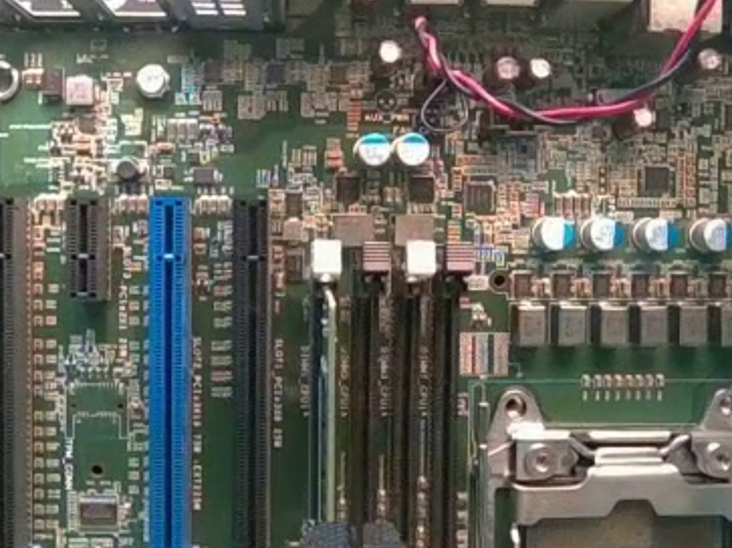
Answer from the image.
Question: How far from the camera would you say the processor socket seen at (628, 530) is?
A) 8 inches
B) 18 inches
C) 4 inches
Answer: A)

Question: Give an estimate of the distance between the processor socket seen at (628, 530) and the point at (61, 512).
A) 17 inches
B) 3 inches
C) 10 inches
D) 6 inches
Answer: D)

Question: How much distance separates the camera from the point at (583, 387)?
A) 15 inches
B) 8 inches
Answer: B)

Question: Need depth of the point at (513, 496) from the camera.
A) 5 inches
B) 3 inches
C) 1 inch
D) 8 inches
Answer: D)

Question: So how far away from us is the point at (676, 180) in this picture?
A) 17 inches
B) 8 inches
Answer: B)

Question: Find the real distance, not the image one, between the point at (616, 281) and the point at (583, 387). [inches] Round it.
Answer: 1 inch.

